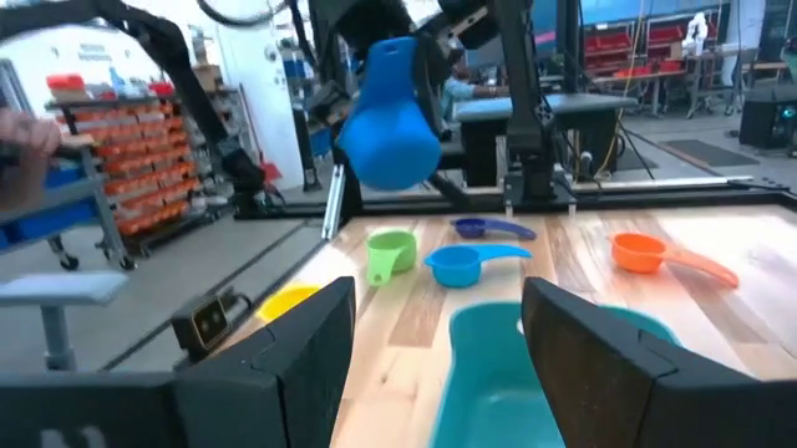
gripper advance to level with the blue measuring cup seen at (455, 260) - 386 mm
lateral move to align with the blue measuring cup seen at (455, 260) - right by 56 mm
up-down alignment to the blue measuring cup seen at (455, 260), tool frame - down by 175 mm
